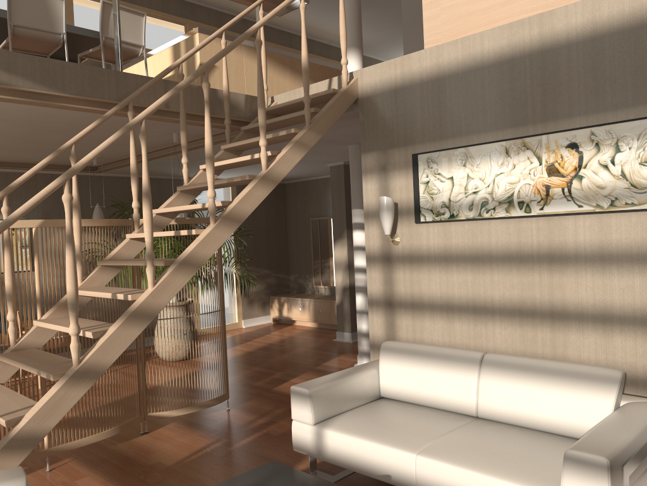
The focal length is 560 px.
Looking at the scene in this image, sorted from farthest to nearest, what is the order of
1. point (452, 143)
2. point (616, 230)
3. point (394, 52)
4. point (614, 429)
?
point (394, 52) → point (452, 143) → point (616, 230) → point (614, 429)

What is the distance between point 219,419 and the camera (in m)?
4.53

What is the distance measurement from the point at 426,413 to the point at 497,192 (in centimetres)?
142

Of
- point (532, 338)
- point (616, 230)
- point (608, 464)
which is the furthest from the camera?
point (532, 338)

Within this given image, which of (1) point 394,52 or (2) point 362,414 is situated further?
(1) point 394,52

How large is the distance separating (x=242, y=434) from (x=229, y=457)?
43 cm

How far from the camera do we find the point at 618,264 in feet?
10.1

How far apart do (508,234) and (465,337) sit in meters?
0.75

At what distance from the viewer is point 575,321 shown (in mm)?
3236

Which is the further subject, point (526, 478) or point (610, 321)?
point (610, 321)

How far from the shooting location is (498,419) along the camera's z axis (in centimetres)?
305

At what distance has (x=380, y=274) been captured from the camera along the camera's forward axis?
4217 millimetres

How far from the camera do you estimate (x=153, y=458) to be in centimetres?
379

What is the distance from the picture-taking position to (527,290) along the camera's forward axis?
3.43 meters

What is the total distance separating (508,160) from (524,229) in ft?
1.43

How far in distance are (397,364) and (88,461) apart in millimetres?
2197

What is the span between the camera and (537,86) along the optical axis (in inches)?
131

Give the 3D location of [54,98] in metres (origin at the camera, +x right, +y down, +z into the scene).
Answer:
(-1.80, -0.97, 3.76)

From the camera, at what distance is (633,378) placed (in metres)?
3.04

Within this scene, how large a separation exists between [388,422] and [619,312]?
1406mm

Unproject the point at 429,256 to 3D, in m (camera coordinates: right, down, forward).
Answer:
(0.74, 0.09, 3.91)

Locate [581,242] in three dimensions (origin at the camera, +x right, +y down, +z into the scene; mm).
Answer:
(1472, -5, 3195)
